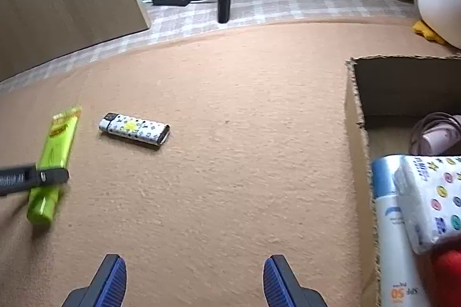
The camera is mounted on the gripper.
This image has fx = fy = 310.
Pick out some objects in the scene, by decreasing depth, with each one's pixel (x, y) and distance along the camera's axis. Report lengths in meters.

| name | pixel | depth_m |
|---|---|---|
| white patterned lighter | [150, 132] | 0.290 |
| green tube | [43, 201] | 0.278 |

